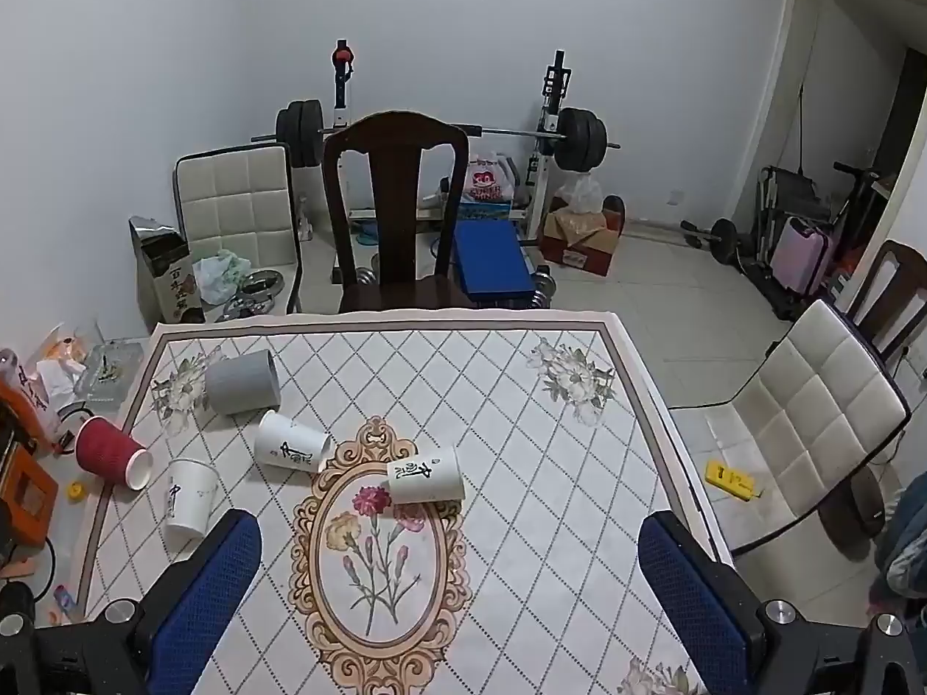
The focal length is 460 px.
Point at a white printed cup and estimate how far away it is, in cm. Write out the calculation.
Location: (429, 476)
Endpoints: (388, 477), (461, 474)
Span in pixels = √((461 − 388)² + (477 − 474)²) = 73 px
Physical span ≈ 8.6 cm
Distance from the camera = focal length × physical span ÷ span in pixels = 460 × 8.6 ÷ 73 = 54.2 cm
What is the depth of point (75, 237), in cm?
72.2
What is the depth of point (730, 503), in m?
0.904
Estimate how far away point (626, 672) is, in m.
0.419
